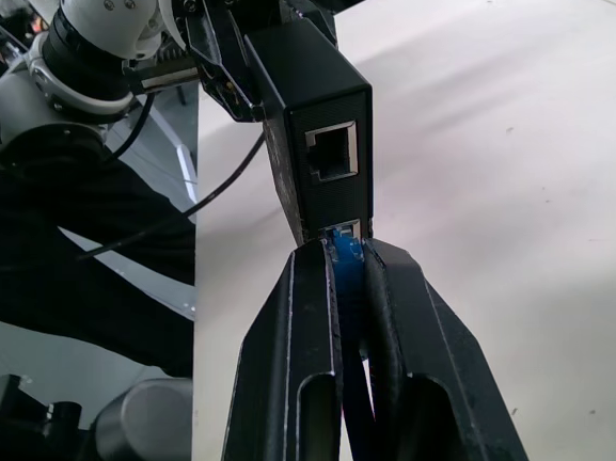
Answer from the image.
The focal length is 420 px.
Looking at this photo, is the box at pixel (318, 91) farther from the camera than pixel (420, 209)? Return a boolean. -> False
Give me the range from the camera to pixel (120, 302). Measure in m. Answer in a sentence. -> From where the picture was taken, pixel (120, 302) is about 0.848 m away.
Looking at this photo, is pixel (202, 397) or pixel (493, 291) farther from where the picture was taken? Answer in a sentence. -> Of pixel (202, 397) and pixel (493, 291), the more remote from the camera is pixel (202, 397).
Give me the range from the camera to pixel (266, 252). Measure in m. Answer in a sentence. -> Pixel (266, 252) is at a depth of 0.309 m.
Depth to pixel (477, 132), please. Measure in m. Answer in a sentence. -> The depth of pixel (477, 132) is 0.291 m.
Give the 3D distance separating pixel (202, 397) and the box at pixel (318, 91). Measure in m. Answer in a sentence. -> The real-world distance between pixel (202, 397) and the box at pixel (318, 91) is approximately 0.218 m.
